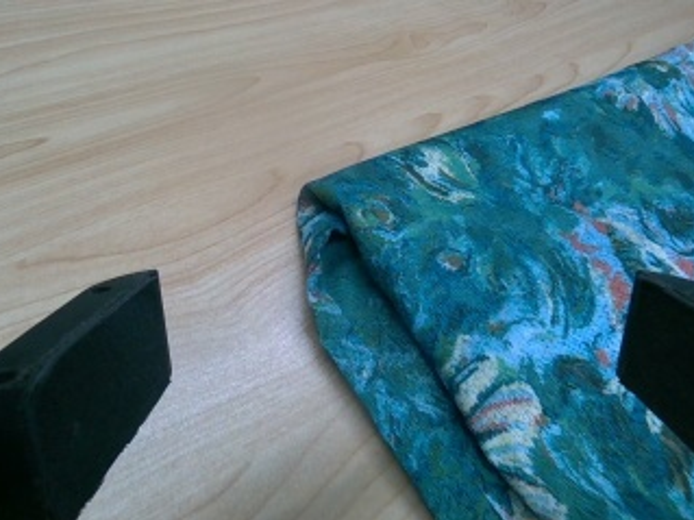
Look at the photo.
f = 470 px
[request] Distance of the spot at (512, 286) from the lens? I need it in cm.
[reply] around 16.5 cm
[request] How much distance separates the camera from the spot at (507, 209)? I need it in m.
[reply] around 0.185 m
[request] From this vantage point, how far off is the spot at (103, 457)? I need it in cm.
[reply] around 7.0 cm
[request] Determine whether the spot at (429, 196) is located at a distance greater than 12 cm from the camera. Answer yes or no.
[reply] yes
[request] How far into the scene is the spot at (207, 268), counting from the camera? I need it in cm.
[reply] around 16.6 cm
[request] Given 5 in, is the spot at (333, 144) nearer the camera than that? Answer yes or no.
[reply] no
